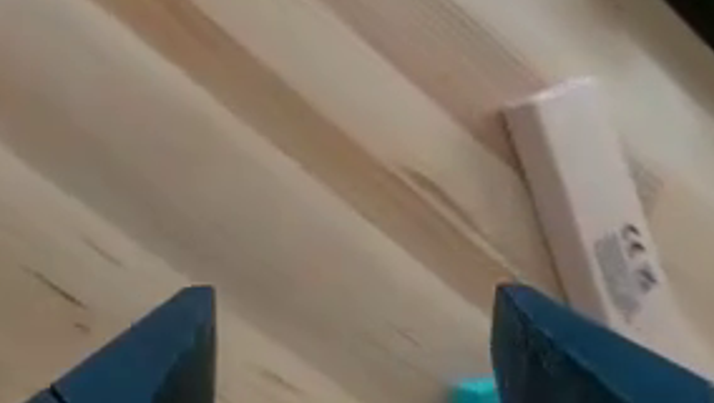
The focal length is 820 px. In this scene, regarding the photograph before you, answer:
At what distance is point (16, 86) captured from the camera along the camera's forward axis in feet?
0.633

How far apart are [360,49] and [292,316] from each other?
3.17 inches

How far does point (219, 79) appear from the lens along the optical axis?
22.0 cm

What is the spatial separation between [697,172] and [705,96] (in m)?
0.029

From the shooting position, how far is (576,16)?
28.5 centimetres

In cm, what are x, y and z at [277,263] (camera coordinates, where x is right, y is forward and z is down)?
(-2.2, 22.2, 1.7)

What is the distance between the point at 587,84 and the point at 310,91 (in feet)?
0.301

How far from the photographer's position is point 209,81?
8.58 inches

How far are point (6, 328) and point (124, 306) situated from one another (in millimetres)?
28

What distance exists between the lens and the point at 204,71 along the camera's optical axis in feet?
0.714

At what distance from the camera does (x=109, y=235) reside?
0.201 meters

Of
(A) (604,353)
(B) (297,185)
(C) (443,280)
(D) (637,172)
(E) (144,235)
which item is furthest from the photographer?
(D) (637,172)

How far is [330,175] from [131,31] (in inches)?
2.66

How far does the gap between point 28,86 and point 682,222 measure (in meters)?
0.224

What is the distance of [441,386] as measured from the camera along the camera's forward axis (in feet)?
0.799

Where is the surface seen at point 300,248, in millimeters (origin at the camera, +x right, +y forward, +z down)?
(-16, 226, 13)

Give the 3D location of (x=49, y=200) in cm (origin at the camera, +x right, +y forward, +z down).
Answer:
(-7.5, 19.4, 0.0)

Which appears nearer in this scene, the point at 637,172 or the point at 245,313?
the point at 245,313

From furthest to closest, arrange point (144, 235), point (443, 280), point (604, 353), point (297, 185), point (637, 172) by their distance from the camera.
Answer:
point (637, 172) > point (443, 280) > point (297, 185) > point (144, 235) > point (604, 353)

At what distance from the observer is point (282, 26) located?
230mm

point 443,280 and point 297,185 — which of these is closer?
point 297,185

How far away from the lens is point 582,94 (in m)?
0.263
